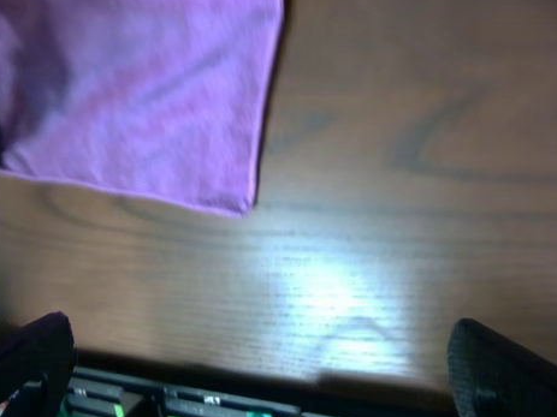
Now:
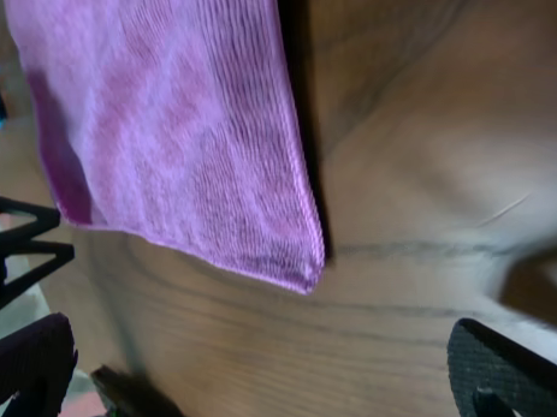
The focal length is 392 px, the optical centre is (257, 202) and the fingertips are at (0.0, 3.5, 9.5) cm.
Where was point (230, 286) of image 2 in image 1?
[161, 224]
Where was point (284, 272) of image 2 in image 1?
[228, 207]
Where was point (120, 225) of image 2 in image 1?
[57, 175]
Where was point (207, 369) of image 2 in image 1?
[108, 291]
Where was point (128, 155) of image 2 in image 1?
[101, 126]
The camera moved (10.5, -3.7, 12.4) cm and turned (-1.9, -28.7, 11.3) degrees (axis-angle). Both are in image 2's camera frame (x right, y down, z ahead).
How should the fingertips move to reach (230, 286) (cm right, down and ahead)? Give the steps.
Match in image 1: (161, 224)
Lens distortion: small
Corrected for the turn = (161, 224) rotated by (1.9, 28.7, -11.3) degrees = (365, 210)
Shift in x = 365 − 230 = 135 px
Pixels from centre = 365 − 257 = 108 px
Depth = (focal length × move right − pixels from centre × move ahead) ÷ shift = (392 × 10.5 − 108 × 12.4) ÷ 135 = (4116 − 1339.2) ÷ 135 = 2776.8 ÷ 135 = 20.6 cm
Right of the camera = (x − centre x) × depth ÷ focal length = (230 − 257) × 20.6 ÷ 392 = -1.4 cm
Down from the camera = (y − centre y) × depth ÷ focal length = (286 − 202) × 20.6 ÷ 392 = 4.4 cm
Offset = (right, down, depth) − fingertips = (-1.4, 4.4, 20.6) − (0.0, 3.5, 9.5) = (-1.4, 0.9, 11.1) cm
Between the fingers? no
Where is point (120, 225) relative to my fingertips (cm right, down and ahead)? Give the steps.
Match in image 1: (57, 175)
Lens distortion: small
Corrected for the turn = (57, 175) rotated by (1.9, 28.7, -11.3) degrees = (265, 183)
Shift in x = 265 − 120 = 145 px
Pixels from centre = 265 − 257 = 8 px
Depth = (focal length × move right − pixels from centre × move ahead) ÷ shift = (392 × 10.5 − 8 × 12.4) ÷ 145 = (4116 − 99.2) ÷ 145 = 4016.8 ÷ 145 = 27.7 cm
Right of the camera = (x − centre x) × depth ÷ focal length = (120 − 257) × 27.7 ÷ 392 = -9.7 cm
Down from the camera = (y − centre y) × depth ÷ focal length = (225 − 202) × 27.7 ÷ 392 = 1.6 cm
Offset = (right, down, depth) − fingertips = (-9.7, 1.6, 27.7) − (0.0, 3.5, 9.5) = (-9.7, -1.9, 18.2) cm
Between the fingers? no
